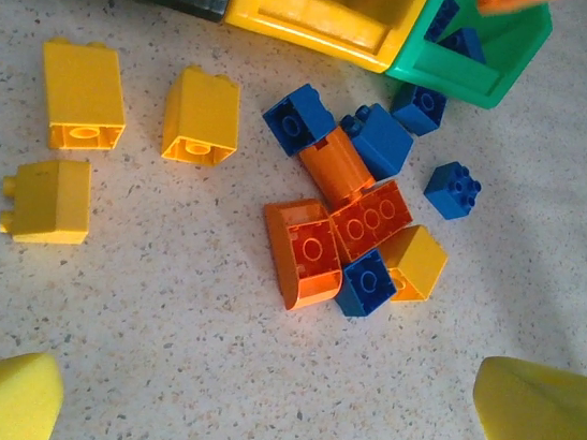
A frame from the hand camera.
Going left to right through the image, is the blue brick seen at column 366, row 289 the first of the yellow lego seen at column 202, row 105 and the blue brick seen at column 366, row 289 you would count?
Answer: No.
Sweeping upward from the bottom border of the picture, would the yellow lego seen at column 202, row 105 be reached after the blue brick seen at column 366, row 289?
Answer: Yes.
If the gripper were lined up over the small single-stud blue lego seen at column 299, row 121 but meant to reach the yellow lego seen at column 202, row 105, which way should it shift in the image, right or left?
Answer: Left.
